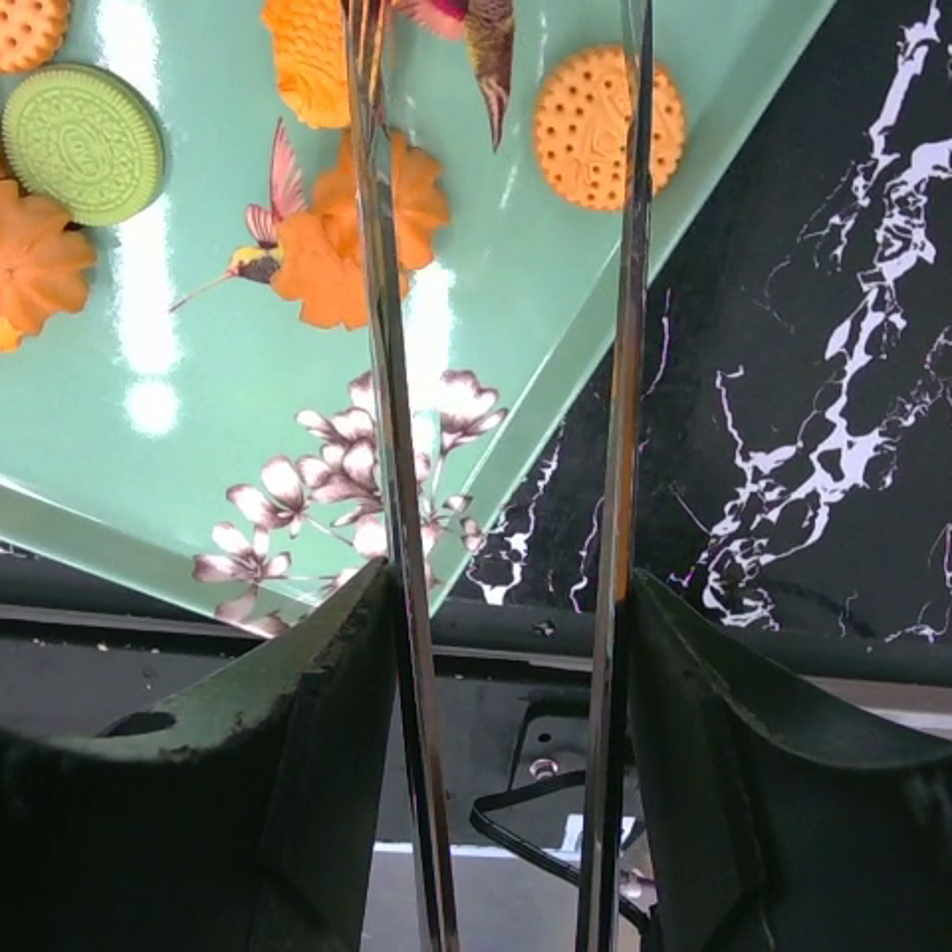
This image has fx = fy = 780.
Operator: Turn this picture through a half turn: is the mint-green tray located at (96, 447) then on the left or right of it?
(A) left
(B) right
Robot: B
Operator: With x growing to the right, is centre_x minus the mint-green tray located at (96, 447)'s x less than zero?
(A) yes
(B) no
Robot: B
